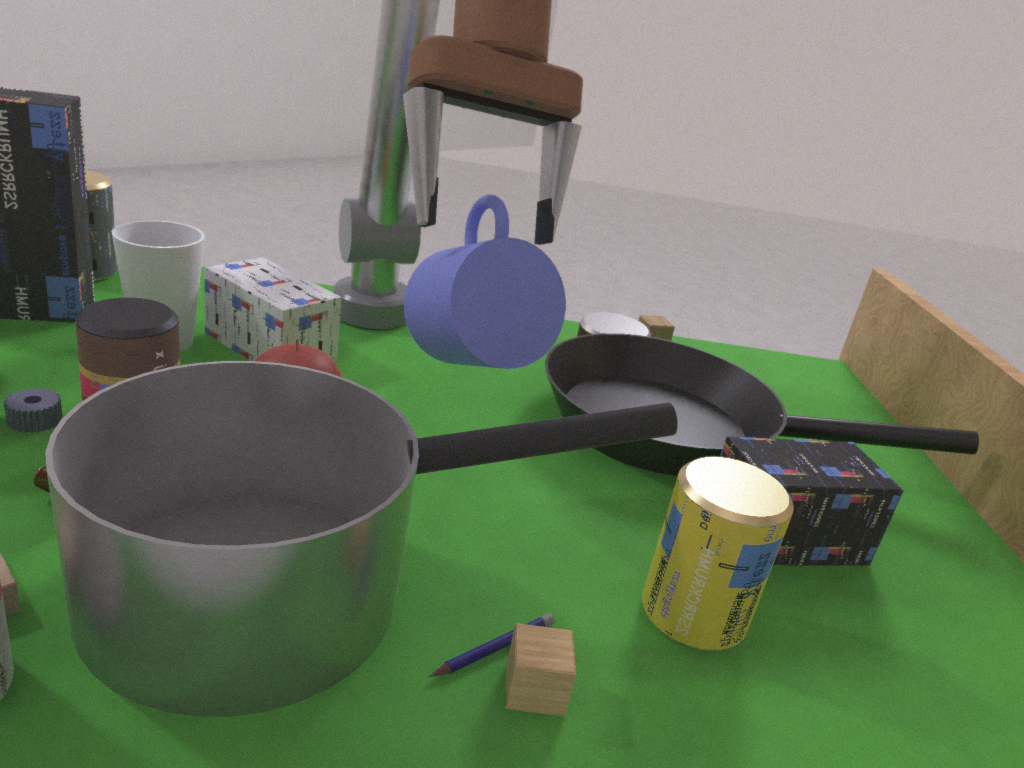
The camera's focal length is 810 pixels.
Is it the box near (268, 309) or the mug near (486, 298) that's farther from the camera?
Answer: the box
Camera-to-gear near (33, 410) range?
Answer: about 62.5 cm
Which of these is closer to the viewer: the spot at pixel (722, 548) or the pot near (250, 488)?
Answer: the spot at pixel (722, 548)
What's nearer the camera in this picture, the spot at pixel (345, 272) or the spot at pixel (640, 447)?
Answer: the spot at pixel (640, 447)
